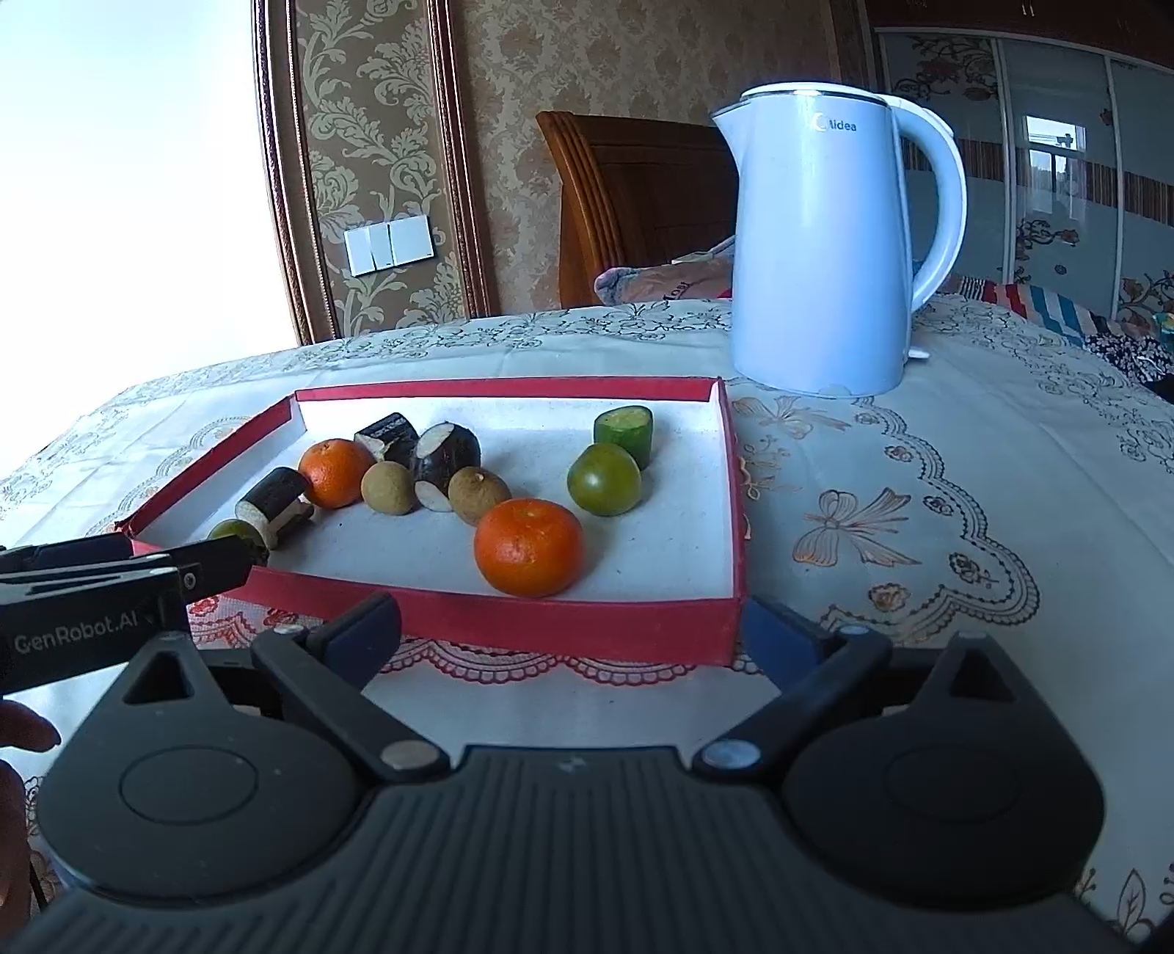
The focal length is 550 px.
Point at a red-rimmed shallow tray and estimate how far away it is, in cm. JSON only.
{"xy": [679, 541], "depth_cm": 24.2}
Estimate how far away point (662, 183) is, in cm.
129.9
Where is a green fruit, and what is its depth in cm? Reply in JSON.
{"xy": [605, 475], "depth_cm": 24.9}
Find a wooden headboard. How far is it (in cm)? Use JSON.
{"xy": [650, 194], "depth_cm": 127.3}
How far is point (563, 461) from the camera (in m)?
0.314
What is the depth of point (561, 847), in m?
0.042
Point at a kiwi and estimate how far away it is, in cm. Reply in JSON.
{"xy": [475, 492], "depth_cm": 25.1}
